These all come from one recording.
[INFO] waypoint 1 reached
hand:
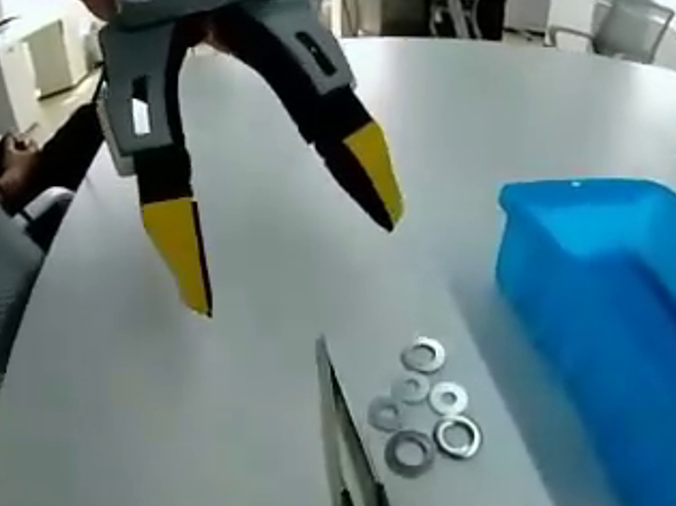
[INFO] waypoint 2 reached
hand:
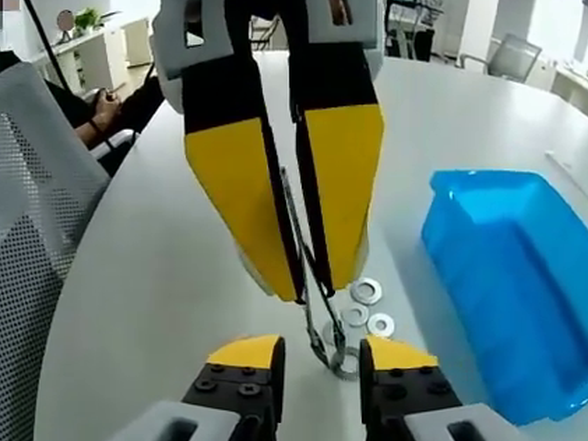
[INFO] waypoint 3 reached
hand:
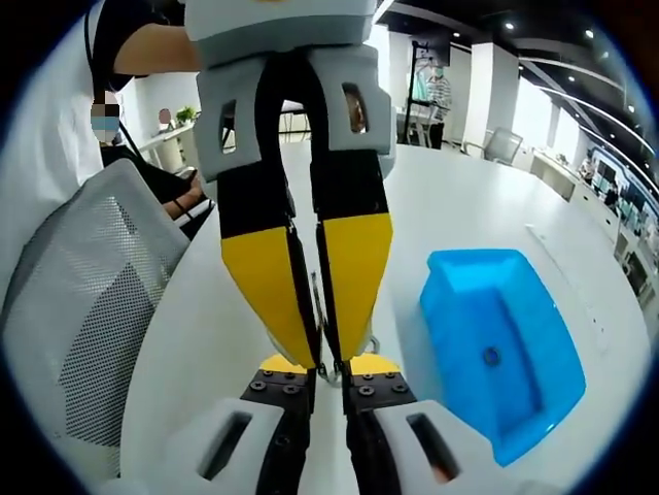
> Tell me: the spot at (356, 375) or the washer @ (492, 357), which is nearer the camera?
the spot at (356, 375)
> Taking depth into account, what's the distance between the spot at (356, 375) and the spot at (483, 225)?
32.4 cm
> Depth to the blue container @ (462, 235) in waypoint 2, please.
14.9 cm
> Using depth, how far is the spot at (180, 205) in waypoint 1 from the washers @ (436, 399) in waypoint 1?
12.7 cm
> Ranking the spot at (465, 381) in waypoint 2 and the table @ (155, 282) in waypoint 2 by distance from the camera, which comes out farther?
the table @ (155, 282) in waypoint 2
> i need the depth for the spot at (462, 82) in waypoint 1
49.8 cm
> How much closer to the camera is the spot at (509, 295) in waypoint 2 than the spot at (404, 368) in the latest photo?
3.0 cm
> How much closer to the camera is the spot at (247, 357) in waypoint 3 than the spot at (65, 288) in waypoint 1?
9.0 cm
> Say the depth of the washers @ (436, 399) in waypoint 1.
17.4 cm
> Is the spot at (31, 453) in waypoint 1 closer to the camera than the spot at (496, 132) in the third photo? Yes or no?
yes
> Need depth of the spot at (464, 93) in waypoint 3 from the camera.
271.8 cm
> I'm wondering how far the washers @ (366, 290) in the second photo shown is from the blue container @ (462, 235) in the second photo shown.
6.7 cm
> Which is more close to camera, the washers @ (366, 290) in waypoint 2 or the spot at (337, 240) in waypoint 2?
the spot at (337, 240) in waypoint 2
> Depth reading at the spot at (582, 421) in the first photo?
15.9 cm
